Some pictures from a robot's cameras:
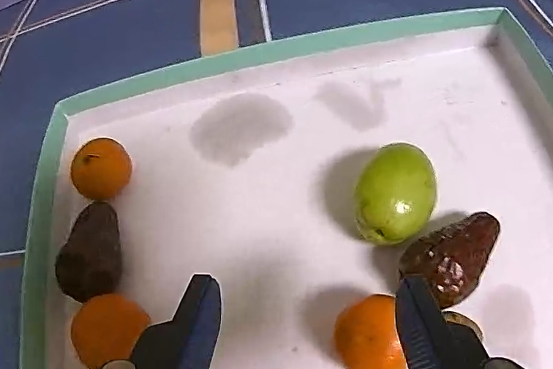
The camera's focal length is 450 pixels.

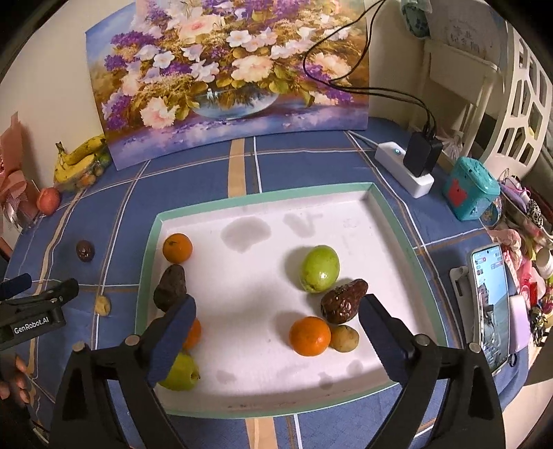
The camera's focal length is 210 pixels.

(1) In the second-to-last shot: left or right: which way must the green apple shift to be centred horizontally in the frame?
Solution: left
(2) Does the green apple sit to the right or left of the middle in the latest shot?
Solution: left
